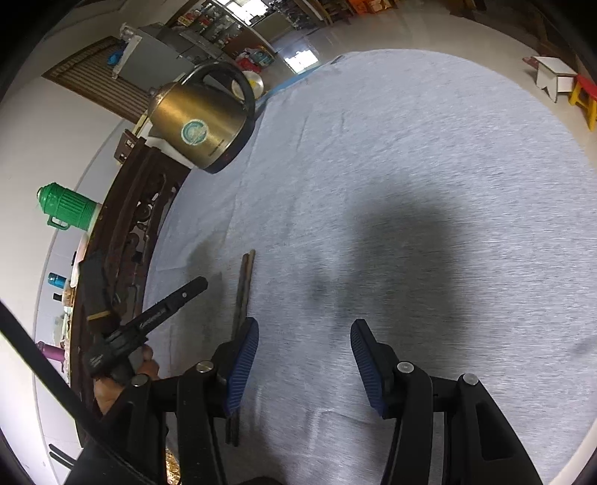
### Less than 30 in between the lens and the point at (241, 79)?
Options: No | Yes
Yes

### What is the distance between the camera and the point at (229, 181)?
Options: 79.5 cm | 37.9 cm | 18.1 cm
37.9 cm

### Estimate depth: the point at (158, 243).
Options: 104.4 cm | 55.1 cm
55.1 cm

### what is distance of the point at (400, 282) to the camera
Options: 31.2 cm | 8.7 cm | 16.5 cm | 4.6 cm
16.5 cm

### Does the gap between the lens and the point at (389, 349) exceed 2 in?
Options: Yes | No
Yes

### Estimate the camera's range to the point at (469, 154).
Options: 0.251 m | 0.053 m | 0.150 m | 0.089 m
0.150 m

